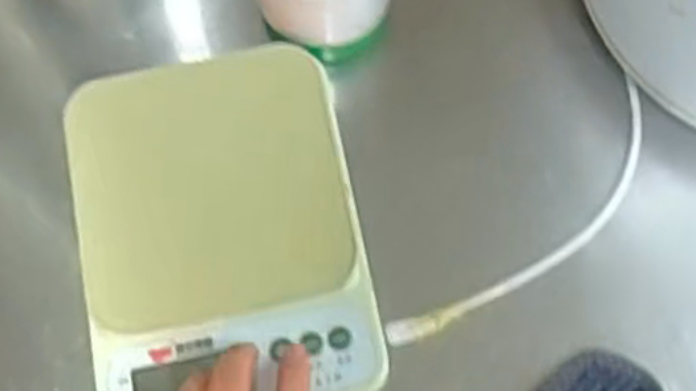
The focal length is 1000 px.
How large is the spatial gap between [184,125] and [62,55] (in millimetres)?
381

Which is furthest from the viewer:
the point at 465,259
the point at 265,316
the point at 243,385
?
the point at 465,259

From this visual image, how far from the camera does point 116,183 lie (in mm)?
522

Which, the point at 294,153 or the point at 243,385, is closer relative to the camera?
the point at 243,385

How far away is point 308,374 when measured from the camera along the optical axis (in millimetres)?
487

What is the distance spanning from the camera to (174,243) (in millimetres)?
524

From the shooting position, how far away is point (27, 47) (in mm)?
839

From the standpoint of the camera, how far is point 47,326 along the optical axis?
1.727 ft

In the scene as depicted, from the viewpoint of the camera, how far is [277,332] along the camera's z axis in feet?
1.69

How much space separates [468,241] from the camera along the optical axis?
1.946ft

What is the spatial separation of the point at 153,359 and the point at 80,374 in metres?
0.04

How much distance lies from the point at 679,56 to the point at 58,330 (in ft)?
1.13

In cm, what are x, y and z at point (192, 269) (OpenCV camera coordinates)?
(-8.1, 3.8, 52.3)

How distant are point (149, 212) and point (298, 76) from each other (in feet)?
0.35

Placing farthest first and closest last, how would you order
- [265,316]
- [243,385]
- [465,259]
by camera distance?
[465,259] > [265,316] > [243,385]

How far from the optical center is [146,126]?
1.726 ft

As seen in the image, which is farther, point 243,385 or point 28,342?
point 28,342

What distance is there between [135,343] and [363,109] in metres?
0.22

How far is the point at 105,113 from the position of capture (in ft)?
1.72

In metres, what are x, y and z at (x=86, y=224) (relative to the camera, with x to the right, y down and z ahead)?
(-0.136, 0.015, 0.518)

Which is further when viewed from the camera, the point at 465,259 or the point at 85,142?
the point at 465,259

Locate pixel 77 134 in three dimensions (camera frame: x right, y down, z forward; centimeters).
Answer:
(-14.2, -3.2, 52.0)

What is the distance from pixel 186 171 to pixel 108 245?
0.182 ft
